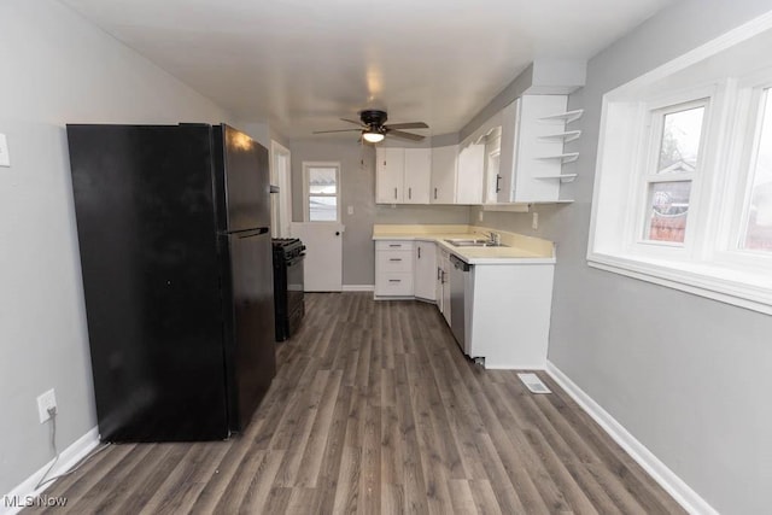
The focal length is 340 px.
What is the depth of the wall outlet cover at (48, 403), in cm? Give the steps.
Edges: (52, 388), (40, 422)
Physical span ≈ 16.7 cm
Apparent span = √((52 − 40)² + (422 − 388)²) = 36 px
Distance from the camera = focal length × physical span / apparent span = 340 × 16.7 / 36 = 157.7 cm
